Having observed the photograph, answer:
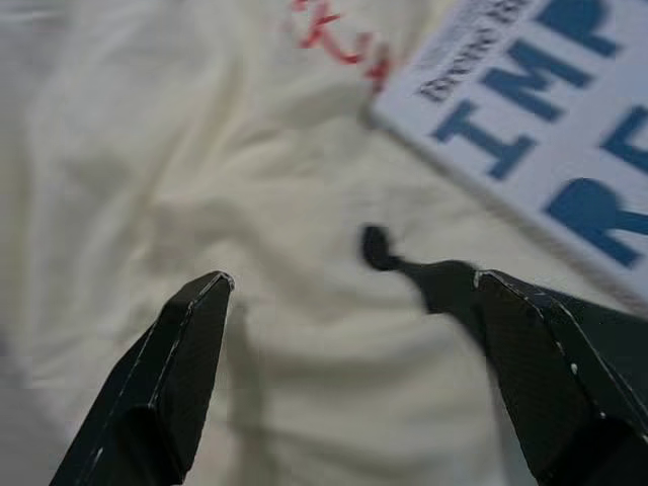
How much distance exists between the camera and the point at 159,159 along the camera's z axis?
0.537 feet

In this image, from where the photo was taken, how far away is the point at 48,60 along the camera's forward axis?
0.572 ft

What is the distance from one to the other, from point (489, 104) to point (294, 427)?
0.537ft

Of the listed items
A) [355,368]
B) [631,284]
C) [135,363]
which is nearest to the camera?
[135,363]

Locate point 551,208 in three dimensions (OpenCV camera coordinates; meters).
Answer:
(0.094, -0.014, 0.177)

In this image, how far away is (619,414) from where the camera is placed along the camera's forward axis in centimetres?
6.3

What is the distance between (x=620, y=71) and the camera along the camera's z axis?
182 mm

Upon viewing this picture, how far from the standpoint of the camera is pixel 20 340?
14.4cm

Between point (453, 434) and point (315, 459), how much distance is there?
0.04 metres

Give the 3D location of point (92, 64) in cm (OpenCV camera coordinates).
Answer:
(-10.1, -7.6, 17.8)

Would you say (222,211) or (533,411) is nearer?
(533,411)

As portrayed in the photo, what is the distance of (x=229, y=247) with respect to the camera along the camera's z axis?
0.15 m

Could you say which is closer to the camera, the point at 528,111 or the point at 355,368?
the point at 355,368

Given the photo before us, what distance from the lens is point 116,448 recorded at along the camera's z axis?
63 millimetres

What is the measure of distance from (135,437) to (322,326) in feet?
0.23

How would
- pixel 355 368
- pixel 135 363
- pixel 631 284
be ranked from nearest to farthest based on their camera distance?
pixel 135 363 → pixel 355 368 → pixel 631 284

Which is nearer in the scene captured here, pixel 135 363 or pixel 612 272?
pixel 135 363

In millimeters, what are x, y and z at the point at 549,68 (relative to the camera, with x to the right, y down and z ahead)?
(101, -79, 191)

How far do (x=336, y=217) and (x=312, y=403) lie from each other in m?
0.07

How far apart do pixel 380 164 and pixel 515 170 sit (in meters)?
0.06

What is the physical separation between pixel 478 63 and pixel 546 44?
3.0cm

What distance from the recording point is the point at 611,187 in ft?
0.57

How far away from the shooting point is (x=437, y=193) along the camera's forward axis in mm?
185
